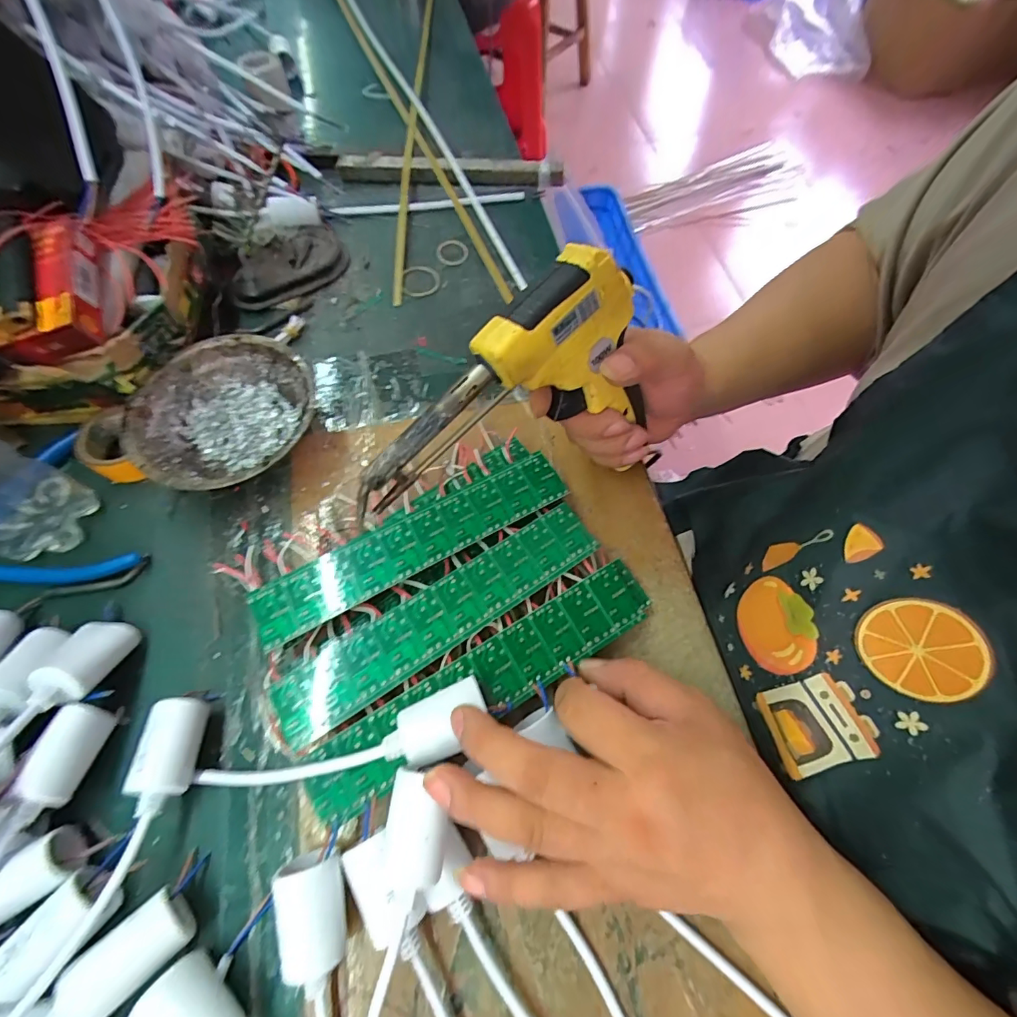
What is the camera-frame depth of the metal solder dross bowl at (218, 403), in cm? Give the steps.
Opposite edges: (123, 410), (315, 409)
Actual size across the view ≈ 14.1 cm
Apparent size = sqrt((315 - 123)^2 + (410 - 409)^2) = 192 px
Focal length ≈ 470 px
Depth = focal length * actual size / apparent size = 470 * 14.1 / 192 = 34.5 cm
